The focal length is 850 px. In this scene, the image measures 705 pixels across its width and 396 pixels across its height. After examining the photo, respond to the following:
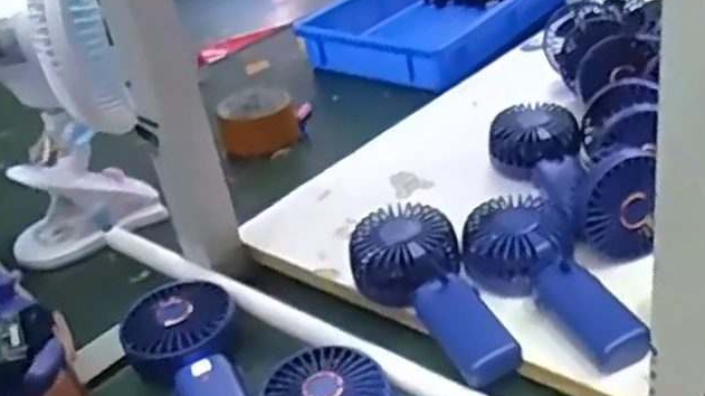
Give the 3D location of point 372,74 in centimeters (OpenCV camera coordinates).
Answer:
(2.6, -15.5, 106.2)

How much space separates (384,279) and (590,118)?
9.75 inches

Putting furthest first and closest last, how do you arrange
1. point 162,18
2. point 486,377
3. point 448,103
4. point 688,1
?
point 448,103, point 162,18, point 486,377, point 688,1

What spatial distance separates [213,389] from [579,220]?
29.8 centimetres

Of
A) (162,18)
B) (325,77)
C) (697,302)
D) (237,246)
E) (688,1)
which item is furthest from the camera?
(325,77)

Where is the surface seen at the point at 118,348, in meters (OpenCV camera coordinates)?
(-0.176, 0.114, 0.661)

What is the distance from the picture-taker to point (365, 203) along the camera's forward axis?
78.4cm

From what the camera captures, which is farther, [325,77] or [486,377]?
[325,77]

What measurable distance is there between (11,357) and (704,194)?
0.468 m

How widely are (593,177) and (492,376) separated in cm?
17.7

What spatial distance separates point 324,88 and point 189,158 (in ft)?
1.468

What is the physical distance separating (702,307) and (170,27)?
428mm

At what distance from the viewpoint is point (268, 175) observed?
995mm

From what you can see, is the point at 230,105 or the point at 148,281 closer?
the point at 148,281

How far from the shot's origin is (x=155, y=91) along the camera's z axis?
658 mm

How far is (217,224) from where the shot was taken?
2.374ft

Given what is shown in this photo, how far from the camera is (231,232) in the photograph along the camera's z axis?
2.397 ft

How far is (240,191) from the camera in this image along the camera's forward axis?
3.249ft

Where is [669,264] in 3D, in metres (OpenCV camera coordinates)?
(0.159, 0.033, 0.412)

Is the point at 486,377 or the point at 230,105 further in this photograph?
the point at 230,105

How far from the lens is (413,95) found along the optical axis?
1037 millimetres

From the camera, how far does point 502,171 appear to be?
0.765 m

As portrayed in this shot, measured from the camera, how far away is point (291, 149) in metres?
0.960
